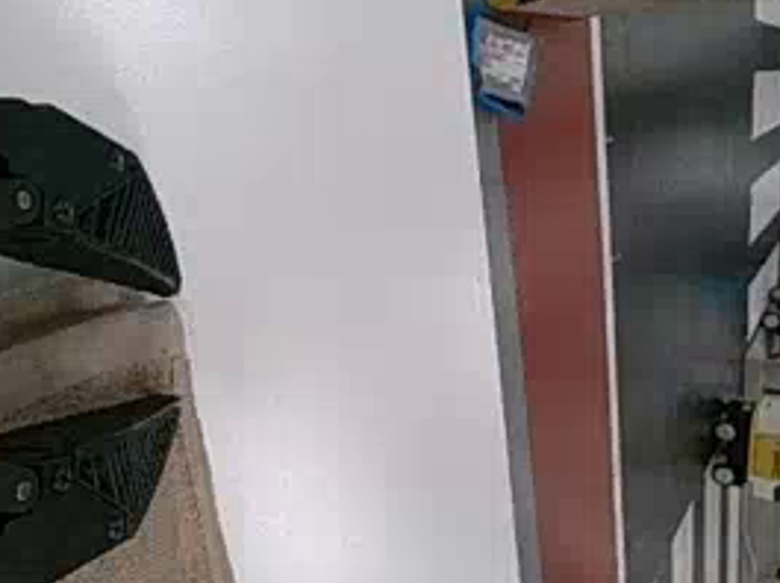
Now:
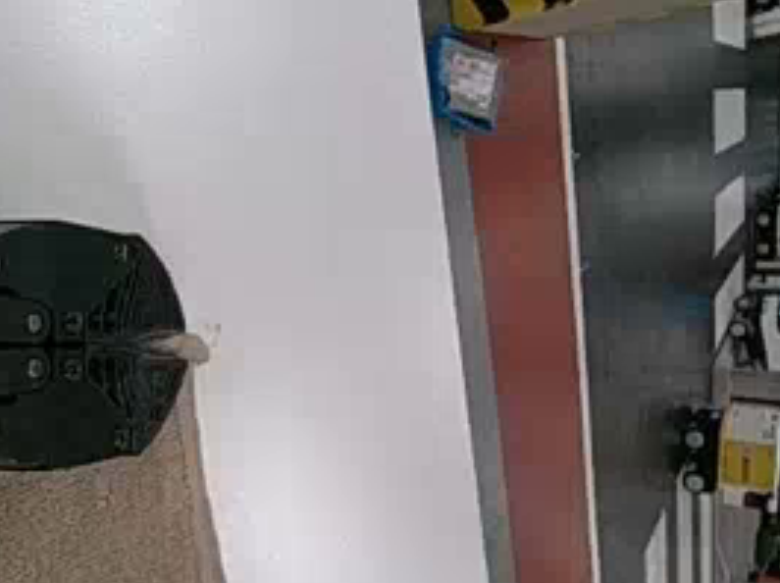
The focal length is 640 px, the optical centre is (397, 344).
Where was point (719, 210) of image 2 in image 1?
[755, 198]
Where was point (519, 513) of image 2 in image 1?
[545, 505]
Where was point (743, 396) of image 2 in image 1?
[775, 388]
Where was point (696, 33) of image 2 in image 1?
[736, 13]
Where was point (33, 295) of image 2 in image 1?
moved
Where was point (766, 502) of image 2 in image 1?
out of view
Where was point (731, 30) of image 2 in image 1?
[773, 9]
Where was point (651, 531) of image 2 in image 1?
[678, 524]
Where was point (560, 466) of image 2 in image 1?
[587, 458]
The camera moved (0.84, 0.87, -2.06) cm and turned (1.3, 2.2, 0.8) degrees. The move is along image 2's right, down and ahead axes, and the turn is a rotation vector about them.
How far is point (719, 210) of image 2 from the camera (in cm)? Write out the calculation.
Same point in image 1: (755, 198)
Lens distortion: small
With the camera's turn undone = (755, 198) rotated by (-1.3, -2.2, -0.8) degrees = (720, 211)
Disparity in x = 720 - 719 = 1 px, too small to triangulate
Estimated depth ~ 611.6 cm
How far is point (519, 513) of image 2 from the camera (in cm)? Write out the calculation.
Same point in image 1: (545, 505)
Lens distortion: small
With the camera's turn undone = (545, 505) rotated by (-1.3, -2.2, -0.8) degrees = (522, 517)
Disparity in y = 517 - 513 = 4 px, too small to triangulate
Estimated depth ~ 264.6 cm
